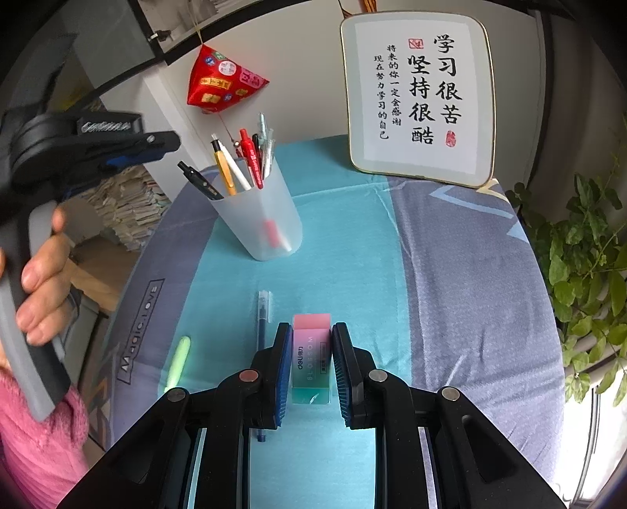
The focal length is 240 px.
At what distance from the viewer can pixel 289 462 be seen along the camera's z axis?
14.1 cm

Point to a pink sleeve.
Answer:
(39, 450)

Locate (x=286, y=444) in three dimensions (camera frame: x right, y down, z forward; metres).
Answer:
(-0.020, 0.139, 0.152)

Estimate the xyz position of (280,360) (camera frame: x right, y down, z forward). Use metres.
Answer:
(-0.012, 0.036, 0.090)

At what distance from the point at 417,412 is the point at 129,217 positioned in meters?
1.575

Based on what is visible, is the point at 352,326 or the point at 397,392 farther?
the point at 352,326

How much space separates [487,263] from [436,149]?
0.153 m

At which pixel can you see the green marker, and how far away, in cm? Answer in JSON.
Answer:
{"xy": [178, 361], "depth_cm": 21.2}

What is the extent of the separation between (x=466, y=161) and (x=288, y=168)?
0.272 metres

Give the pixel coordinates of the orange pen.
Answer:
(224, 168)

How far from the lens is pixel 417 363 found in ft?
0.534

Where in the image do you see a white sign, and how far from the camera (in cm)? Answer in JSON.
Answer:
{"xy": [419, 98], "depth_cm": 21.8}

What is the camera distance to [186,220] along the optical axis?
379 millimetres

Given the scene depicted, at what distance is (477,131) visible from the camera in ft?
0.663

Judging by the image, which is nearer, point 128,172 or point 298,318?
point 298,318

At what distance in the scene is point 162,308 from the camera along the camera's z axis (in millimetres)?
275

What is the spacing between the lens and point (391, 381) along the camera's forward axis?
0.074 meters

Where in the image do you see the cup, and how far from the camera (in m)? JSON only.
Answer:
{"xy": [260, 217], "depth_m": 0.216}

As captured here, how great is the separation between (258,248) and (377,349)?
0.510ft

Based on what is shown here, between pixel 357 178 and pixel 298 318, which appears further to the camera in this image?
pixel 357 178

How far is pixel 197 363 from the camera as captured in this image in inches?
8.45

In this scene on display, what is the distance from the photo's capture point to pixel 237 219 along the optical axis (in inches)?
8.52

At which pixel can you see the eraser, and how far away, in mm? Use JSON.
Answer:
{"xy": [311, 352], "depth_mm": 115}
